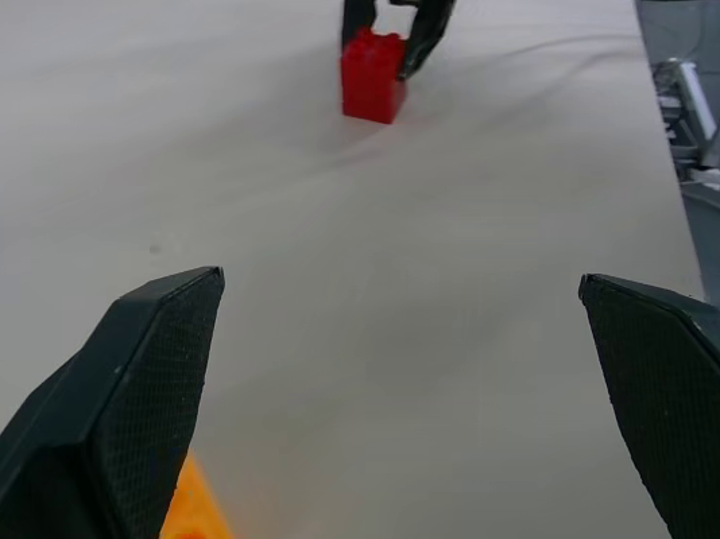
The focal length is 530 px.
[INFO] physical length of the far-off red cube near [372, 72]: 0.054m
